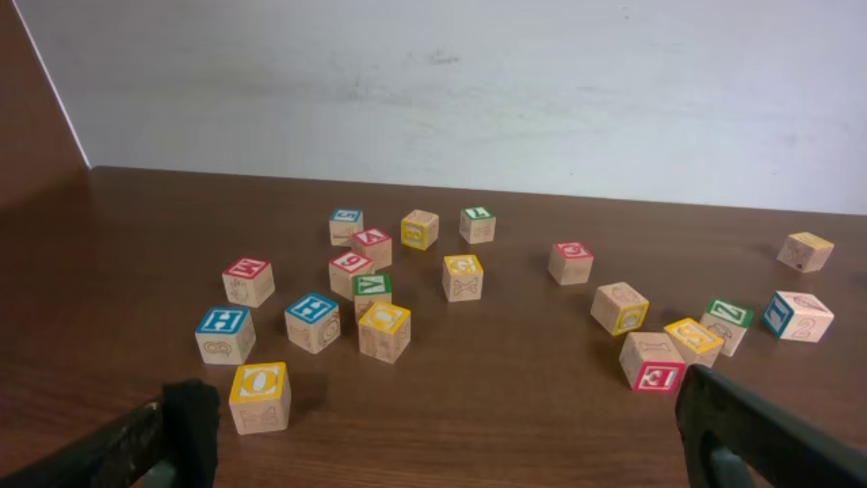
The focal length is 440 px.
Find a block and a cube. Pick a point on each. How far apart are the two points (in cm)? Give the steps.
Block: at (260, 399), depth ≈ 26.2 cm
Cube: at (799, 317), depth ≈ 35.8 cm
Offset in the image plane ≈ 40.6 cm
Depth offset = 35.8 − 26.2 = 9.6 cm
Straight-line distance = √(offset in the image plane² + depth offset²) = √(40.6² + 9.6²) = 41.7 cm
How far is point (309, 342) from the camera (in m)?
0.332
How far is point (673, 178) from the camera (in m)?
0.596
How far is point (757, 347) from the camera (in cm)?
36.3
